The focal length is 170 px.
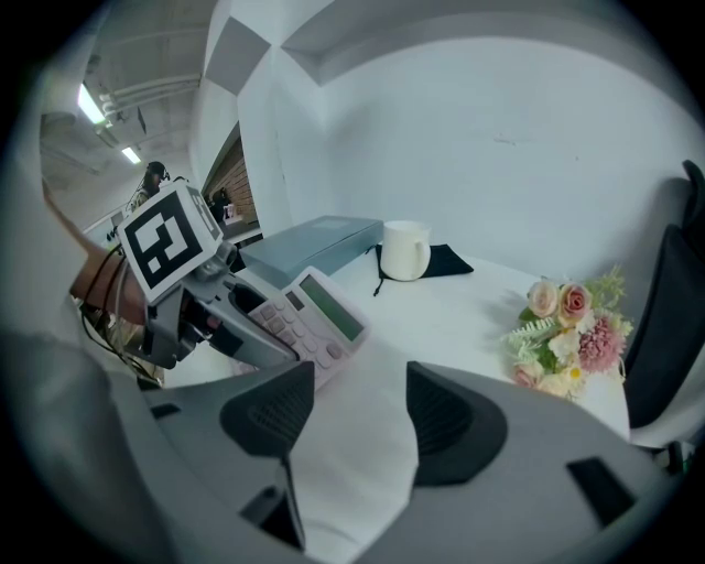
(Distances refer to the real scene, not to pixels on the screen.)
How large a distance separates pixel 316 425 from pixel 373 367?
8.6 cm

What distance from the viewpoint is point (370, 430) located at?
11.9cm

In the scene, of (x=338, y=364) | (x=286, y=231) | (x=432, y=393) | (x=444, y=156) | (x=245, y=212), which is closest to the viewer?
(x=432, y=393)

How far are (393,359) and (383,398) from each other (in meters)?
0.047

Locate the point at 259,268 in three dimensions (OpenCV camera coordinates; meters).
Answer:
(-0.208, -0.023, 0.332)

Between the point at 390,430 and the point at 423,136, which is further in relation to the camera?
the point at 423,136

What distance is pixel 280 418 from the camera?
0.207 ft

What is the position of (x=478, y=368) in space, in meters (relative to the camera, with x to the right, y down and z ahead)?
(0.143, 0.104, 0.151)

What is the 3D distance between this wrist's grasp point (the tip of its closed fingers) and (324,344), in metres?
0.064

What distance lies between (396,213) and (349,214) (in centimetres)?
20.1

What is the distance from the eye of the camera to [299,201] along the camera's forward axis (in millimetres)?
560

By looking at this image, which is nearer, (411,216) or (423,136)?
(423,136)

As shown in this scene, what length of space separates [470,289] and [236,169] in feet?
6.614

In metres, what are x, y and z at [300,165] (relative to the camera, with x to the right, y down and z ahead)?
(-0.195, -0.404, 0.510)

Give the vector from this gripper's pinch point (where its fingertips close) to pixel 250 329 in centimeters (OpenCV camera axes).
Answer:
(-7.7, -1.2, 1.2)

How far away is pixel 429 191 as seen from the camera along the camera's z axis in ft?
1.338

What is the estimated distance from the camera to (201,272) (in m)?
0.109

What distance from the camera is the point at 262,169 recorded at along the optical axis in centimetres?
55.9

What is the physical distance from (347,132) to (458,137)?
14.32 inches

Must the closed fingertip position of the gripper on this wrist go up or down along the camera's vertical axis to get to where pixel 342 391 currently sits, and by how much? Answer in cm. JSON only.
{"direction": "down", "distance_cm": 6.5}

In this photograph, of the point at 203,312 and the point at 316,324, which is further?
the point at 316,324

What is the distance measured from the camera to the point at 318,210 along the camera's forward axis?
634mm

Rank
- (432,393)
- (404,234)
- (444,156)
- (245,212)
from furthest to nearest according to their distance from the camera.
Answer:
(245,212) > (444,156) > (404,234) > (432,393)

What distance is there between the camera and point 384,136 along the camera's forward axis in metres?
0.400

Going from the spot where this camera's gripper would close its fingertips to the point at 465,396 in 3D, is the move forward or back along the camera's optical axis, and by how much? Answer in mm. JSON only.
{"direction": "back", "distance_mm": 51}

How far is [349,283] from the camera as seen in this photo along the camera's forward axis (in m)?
0.319

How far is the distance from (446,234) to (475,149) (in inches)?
9.25
